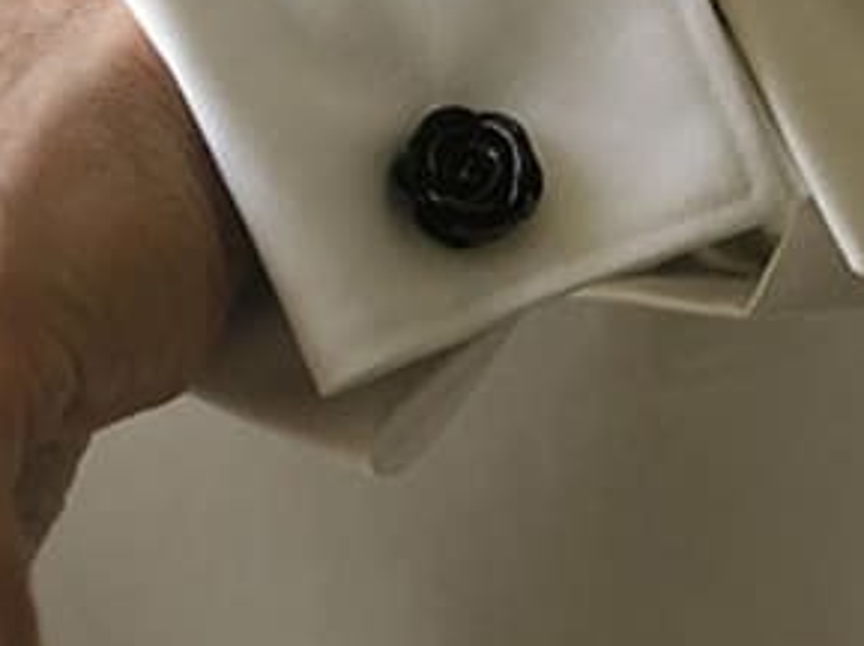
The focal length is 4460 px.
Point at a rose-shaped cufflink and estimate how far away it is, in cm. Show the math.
Position in the image: (467, 177)
Opposite edges: (390, 174), (545, 177)
Span in pixels = sqrt((545 - 390)^2 + (177 - 174)^2) = 155 px
True span: about 1.7 cm
Distance = focal length * true span / span in pixels = 4460 * 1.7 / 155 = 48.9 cm
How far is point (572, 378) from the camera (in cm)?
61.8
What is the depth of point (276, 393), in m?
0.499
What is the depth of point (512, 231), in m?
0.490
